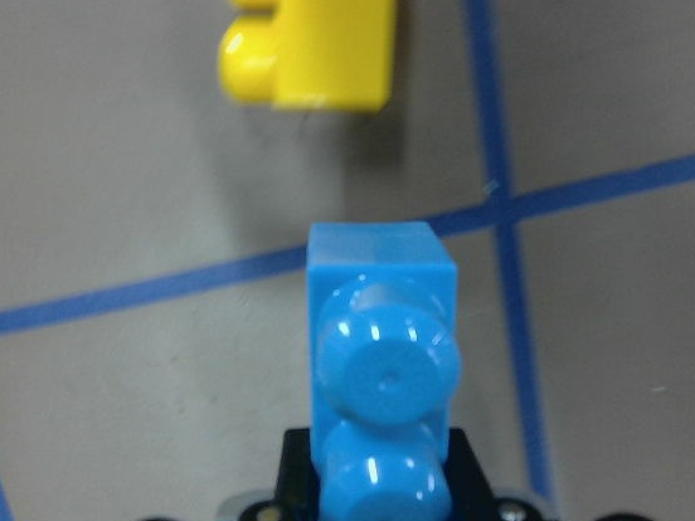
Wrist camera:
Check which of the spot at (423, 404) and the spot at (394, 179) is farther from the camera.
The spot at (394, 179)
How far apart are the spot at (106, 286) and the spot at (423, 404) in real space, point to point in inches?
Around 6 inches
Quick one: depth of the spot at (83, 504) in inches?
Around 10 inches
